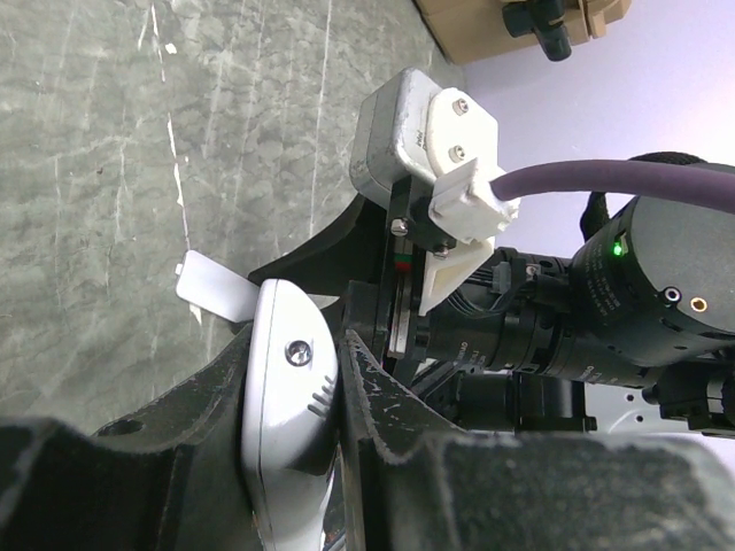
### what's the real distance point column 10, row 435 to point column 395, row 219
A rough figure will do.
~134 millimeters

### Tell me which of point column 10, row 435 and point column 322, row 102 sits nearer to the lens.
Point column 10, row 435

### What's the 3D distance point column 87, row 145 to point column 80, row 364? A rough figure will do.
~99 millimeters

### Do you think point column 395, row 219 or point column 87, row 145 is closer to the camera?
Point column 395, row 219

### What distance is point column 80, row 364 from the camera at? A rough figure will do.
~202 millimeters

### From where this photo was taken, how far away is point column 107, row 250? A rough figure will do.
~219 millimeters

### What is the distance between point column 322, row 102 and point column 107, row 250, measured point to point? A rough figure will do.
~235 millimeters

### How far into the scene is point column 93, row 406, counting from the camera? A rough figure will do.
~205 millimeters

